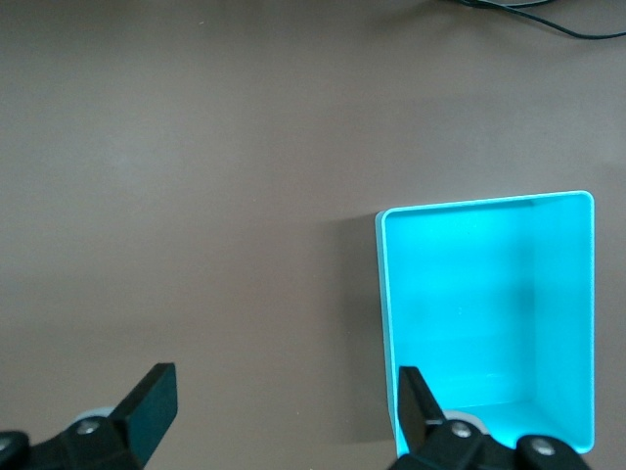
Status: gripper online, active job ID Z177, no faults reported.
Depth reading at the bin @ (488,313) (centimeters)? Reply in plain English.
Depth: 54 cm.
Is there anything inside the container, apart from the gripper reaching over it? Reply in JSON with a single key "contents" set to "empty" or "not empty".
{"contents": "empty"}
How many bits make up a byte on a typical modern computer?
Eight bits
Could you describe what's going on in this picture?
A bright turquoise, rectangular bin sits on a plain grey-brown surface, on the right side of the view. Two black gripper fingers reach in from the bottom edge, the right one overlapping the bin's near end. A dark cable crosses the top right corner, and the rest of the surface is bare.
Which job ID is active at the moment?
The active job ID is Z177.
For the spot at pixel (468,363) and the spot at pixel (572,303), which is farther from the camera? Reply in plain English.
The more distant is the spot at pixel (468,363).
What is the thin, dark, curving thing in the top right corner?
It looks like a black cable.
